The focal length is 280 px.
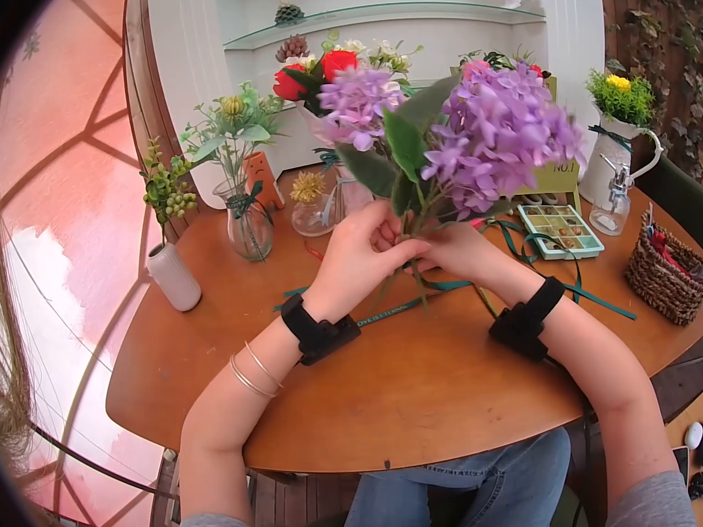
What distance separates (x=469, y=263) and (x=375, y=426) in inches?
6.98

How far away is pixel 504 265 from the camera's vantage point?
0.22 metres

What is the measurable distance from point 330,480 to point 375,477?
54.9 cm

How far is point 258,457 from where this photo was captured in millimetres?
235

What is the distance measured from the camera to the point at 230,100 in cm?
27.8

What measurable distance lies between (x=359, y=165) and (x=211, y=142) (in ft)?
0.68

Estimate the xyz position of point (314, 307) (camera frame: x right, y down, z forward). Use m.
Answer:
(-0.030, 0.036, 0.227)

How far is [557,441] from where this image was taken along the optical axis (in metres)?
0.25

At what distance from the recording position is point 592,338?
0.17 meters

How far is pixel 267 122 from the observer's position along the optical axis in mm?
356

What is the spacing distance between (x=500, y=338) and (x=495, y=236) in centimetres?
21.3

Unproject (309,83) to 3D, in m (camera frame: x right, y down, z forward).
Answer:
(-0.064, -0.238, 0.318)

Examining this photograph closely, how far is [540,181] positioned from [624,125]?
243 millimetres

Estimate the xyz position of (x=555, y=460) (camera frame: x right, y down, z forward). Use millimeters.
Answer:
(262, 268, 233)

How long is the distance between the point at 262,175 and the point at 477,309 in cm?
48.0

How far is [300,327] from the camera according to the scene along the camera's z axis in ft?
0.73

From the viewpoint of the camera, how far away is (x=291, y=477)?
76.5 cm

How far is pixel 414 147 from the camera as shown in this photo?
0.20m
